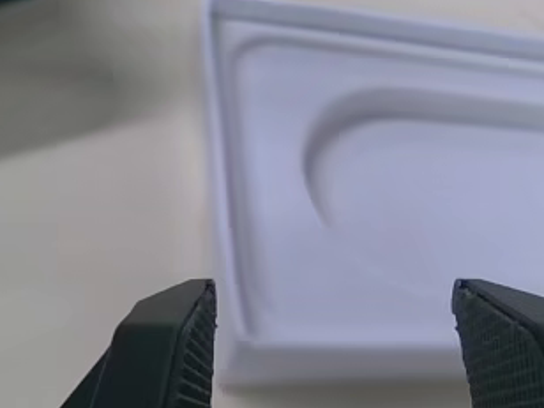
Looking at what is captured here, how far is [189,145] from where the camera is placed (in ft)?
0.507

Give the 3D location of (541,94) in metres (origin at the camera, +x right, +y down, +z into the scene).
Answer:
(0.074, -0.030, 0.192)

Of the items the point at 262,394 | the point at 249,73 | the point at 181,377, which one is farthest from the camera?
the point at 249,73

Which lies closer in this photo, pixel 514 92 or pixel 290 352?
pixel 290 352

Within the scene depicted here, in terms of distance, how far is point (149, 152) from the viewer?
15.2 cm

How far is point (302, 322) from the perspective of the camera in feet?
0.424

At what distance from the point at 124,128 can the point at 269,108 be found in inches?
1.33

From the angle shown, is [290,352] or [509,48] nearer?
[290,352]

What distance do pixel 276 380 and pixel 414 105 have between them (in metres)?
0.088

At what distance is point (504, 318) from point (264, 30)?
0.116 m

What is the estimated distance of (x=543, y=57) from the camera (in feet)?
0.658

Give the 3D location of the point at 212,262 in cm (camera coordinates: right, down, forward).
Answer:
(-1.2, 1.2, 13.8)

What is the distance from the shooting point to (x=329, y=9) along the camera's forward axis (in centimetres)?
18.6

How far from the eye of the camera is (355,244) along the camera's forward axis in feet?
0.491

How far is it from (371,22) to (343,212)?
59 mm

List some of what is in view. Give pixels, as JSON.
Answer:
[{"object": "flat white insert", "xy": [495, 204]}]

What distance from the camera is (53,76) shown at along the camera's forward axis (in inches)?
6.21

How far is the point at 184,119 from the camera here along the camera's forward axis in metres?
0.158
